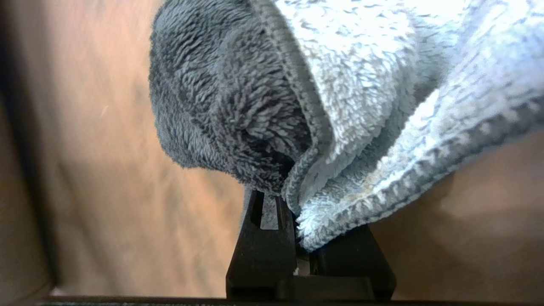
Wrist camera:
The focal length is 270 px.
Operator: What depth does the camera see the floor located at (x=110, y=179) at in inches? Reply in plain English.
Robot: The depth of the floor located at (x=110, y=179) is 9.3 in.
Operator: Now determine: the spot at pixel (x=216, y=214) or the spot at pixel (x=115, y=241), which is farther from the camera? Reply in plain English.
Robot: Between the spot at pixel (x=216, y=214) and the spot at pixel (x=115, y=241), the one lying at greater depth is the spot at pixel (x=115, y=241).
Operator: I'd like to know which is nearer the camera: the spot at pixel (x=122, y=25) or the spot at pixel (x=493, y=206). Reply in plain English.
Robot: When the spot at pixel (x=122, y=25) and the spot at pixel (x=493, y=206) are compared by distance to the camera, the closer is the spot at pixel (x=493, y=206).
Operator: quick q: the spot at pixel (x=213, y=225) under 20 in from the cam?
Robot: yes
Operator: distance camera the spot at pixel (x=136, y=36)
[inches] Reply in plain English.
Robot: The camera is separated from the spot at pixel (x=136, y=36) by 7.2 in.
